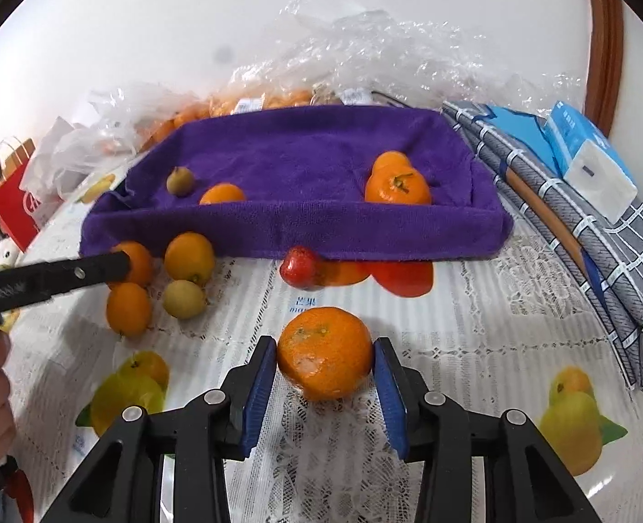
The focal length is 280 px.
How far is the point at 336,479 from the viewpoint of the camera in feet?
0.295

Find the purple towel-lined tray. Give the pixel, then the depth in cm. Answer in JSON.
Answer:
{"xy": [295, 232], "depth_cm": 16.5}

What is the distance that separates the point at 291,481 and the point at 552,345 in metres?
0.157

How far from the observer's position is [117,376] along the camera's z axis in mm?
124

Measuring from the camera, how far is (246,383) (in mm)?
82

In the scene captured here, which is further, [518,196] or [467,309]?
[518,196]

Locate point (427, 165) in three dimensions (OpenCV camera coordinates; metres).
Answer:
(0.097, -0.089, 0.235)

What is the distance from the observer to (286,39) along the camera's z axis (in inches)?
13.80

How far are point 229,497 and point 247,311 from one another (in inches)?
3.99

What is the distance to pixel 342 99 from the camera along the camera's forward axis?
12.77 inches

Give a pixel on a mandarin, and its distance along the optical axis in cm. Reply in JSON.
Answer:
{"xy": [325, 353], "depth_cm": 10.1}

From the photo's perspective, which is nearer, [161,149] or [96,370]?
[96,370]

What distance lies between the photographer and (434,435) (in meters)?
0.061

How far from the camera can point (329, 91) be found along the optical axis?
34.3 centimetres

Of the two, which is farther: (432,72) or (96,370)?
(432,72)

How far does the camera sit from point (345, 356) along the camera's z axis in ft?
0.333

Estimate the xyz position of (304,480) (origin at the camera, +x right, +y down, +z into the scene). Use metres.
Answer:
(-0.007, 0.090, 0.090)

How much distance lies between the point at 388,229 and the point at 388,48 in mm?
355

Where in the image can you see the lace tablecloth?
(455,328)

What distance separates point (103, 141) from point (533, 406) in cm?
55.6
